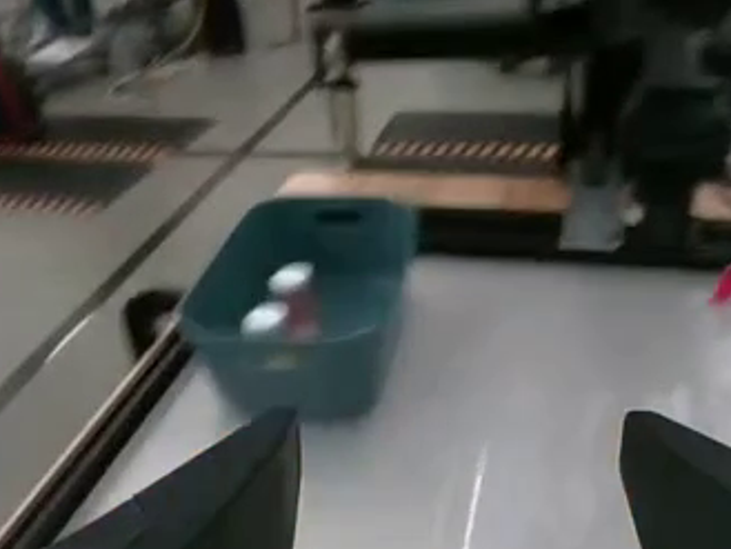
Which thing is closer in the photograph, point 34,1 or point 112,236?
point 112,236

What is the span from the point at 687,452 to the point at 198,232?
2.653 metres

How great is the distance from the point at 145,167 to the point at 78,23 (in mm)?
1598

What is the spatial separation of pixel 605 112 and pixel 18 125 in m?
3.349

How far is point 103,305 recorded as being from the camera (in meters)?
2.294

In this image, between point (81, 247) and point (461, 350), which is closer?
point (461, 350)

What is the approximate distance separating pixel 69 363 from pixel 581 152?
172.4cm

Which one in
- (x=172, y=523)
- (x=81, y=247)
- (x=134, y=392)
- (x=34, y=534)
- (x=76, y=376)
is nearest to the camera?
(x=172, y=523)

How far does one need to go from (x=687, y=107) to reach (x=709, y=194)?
16.8cm

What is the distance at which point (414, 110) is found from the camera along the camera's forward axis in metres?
3.418

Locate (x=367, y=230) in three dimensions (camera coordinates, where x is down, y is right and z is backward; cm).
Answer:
(-3.7, 0.3, -62.4)

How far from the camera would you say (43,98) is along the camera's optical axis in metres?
4.051

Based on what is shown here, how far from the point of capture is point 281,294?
0.534 meters

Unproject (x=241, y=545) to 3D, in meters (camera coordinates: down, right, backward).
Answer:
(0.029, -0.013, -0.077)

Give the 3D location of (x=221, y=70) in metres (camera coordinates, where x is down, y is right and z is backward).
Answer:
(-1.184, -0.834, -4.297)

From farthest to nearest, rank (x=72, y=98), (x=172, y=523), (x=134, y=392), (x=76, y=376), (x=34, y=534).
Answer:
1. (x=72, y=98)
2. (x=76, y=376)
3. (x=134, y=392)
4. (x=34, y=534)
5. (x=172, y=523)

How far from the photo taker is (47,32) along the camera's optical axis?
427.4cm

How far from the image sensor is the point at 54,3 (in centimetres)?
416.0

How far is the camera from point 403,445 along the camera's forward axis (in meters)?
0.471

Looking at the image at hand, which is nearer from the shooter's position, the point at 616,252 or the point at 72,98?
the point at 616,252

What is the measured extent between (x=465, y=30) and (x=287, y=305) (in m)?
0.498

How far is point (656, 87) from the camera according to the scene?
0.554 metres

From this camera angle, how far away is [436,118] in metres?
3.310
